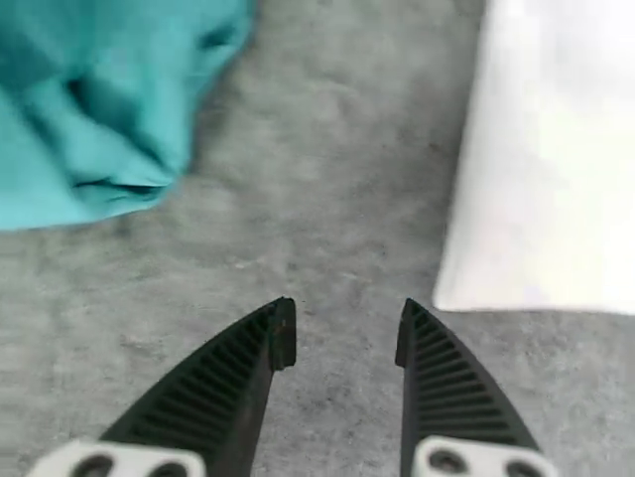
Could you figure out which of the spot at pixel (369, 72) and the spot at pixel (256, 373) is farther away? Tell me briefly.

The spot at pixel (369, 72) is further away.

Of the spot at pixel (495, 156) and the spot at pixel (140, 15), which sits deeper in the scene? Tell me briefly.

It would be the spot at pixel (495, 156).

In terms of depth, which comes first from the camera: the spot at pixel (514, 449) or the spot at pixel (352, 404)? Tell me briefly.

The nearer one is the spot at pixel (514, 449).

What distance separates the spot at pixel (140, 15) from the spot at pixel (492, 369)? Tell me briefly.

That's roughly 18.7 centimeters.

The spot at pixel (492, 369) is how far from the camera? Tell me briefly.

Estimated at 19.4 centimeters.

